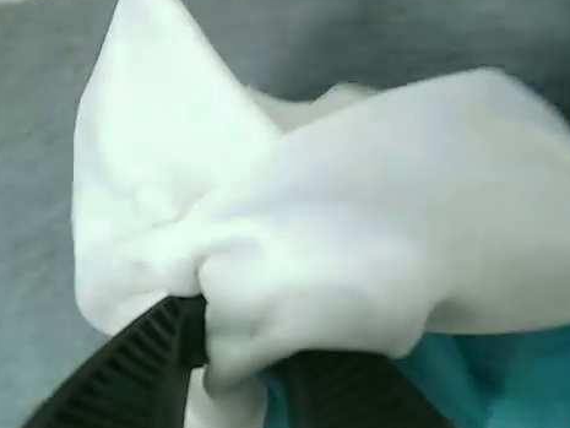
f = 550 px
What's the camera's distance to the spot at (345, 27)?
13.0 inches
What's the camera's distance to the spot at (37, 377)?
13.8 inches
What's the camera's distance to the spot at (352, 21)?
13.0 inches
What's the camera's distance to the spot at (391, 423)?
3.5 inches
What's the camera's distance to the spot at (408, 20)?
12.5 inches
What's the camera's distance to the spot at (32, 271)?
14.6 inches
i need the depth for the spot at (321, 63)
13.0 inches
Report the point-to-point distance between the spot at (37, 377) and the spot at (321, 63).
10.4 inches
